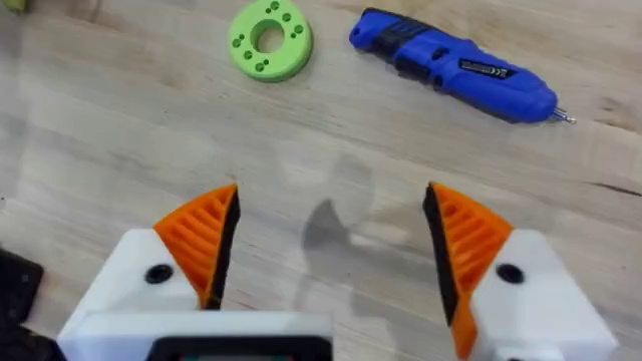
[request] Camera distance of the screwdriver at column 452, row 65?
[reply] About 34.2 centimeters from the camera.
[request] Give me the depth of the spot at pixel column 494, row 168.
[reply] 37.0 centimeters.
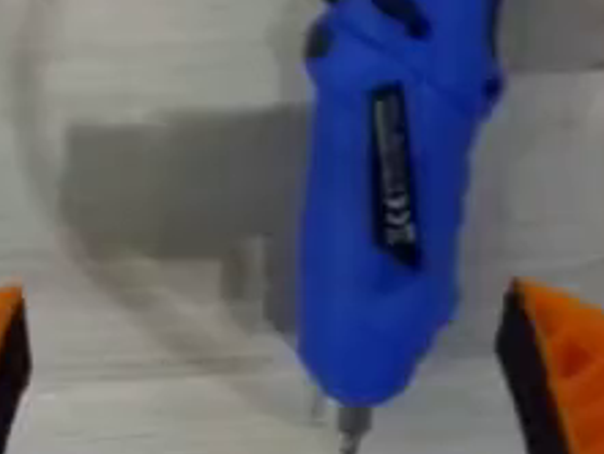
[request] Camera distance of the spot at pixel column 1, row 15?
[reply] About 29.8 centimeters from the camera.
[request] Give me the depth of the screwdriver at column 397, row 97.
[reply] 26.7 centimeters.
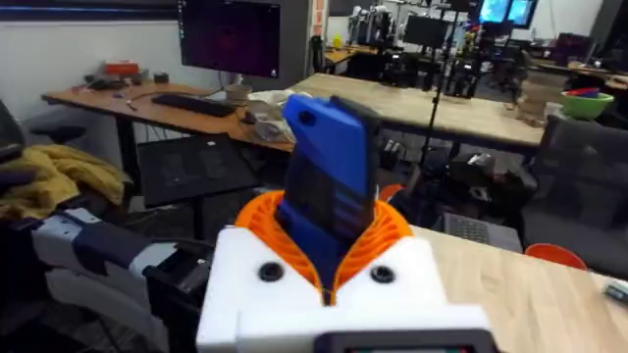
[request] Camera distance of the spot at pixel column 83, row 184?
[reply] About 141.0 centimeters from the camera.
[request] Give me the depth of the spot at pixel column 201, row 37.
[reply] 180.8 centimeters.
